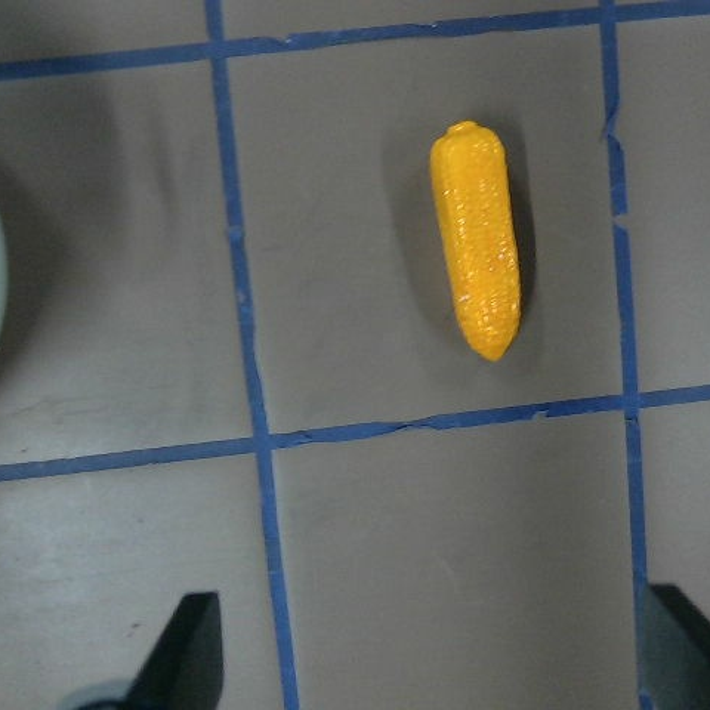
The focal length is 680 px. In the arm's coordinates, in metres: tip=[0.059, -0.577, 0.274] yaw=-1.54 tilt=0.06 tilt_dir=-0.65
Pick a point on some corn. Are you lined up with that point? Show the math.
Corn: at (468, 156)
Where the gripper would land: (378, 427)
Gap right in the picture ≈ 0.051 m
Gap up in the picture ≈ 0.158 m
Picture right, in the arm's axes = (cos(yaw), sin(yaw)) = (cos(-1.54), sin(-1.54)) = (0.031, -1.000)
Picture up, in the arm's axes = (-sin(yaw), cos(yaw)) = (1.000, 0.031)
Move = gap right × picture right + gap up × picture up = 0.051 × (0.031, -1.000) + 0.158 × (1.000, 0.031) = (0.160, -0.046) m
Target = tip + move = (0.059, -0.577) + (0.160, -0.046) = (0.219, -0.623) m
Length of the move = √(0.160² + (-0.046)²) = 0.166 m
Lined up (within 0.02 m)? 0.166 ≥ 0.02, so no
